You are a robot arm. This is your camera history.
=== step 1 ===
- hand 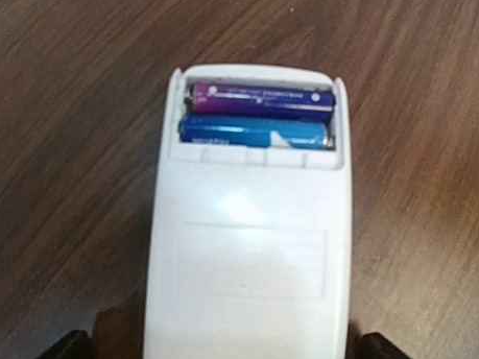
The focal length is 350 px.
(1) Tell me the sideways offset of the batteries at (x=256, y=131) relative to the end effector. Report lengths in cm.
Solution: 0.9 centimetres right
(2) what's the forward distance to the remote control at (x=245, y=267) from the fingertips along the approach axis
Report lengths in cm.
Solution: 0.7 centimetres
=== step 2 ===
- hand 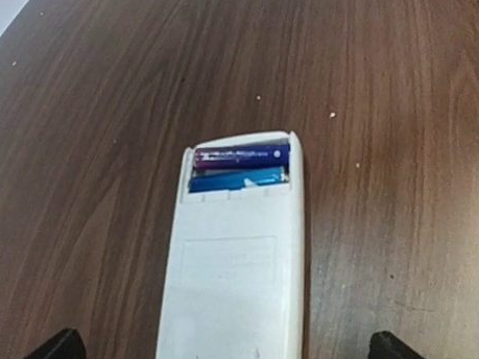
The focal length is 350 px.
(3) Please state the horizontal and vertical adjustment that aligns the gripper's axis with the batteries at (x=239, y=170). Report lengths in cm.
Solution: 0.6 centimetres right / 2.7 centimetres up
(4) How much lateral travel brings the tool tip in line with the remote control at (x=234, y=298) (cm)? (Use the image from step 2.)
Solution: 0.3 centimetres right
